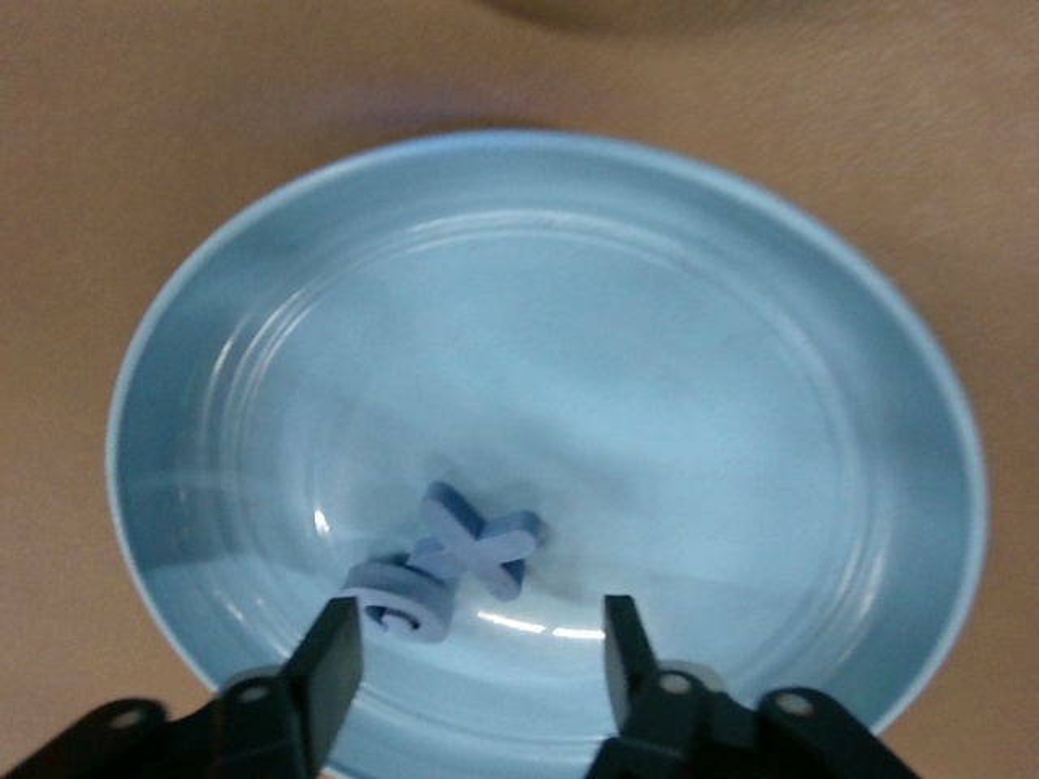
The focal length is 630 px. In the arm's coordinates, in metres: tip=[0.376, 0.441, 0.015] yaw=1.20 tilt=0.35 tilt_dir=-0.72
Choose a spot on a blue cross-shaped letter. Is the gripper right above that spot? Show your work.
Blue cross-shaped letter: pixel (492, 547)
Spot straight below the gripper: (489, 585)
Error right in the picture ~ 0.002 m
Error up in the picture ~ 0.020 m
Picture right, in the arm's axes = (cos(yaw), sin(yaw)) = (cos(1.20), sin(1.20)) = (0.362, 0.932)
Picture up, in the arm's axes = (-sin(yaw), cos(yaw)) = (-0.932, 0.362)
Move = error right * picture right + error up * picture up = 0.002 * (0.362, 0.932) + 0.020 * (-0.932, 0.362) = (-0.018, 0.009) m
Target = tip + move = (0.376, 0.441) + (-0.018, 0.009) = (0.358, 0.450) m
Length of the move = sqrt((-0.018)**2 + 0.009**2) = 0.02012 m
Lined up (within 0.02 m)? 0.02012 >= 0.02, so no
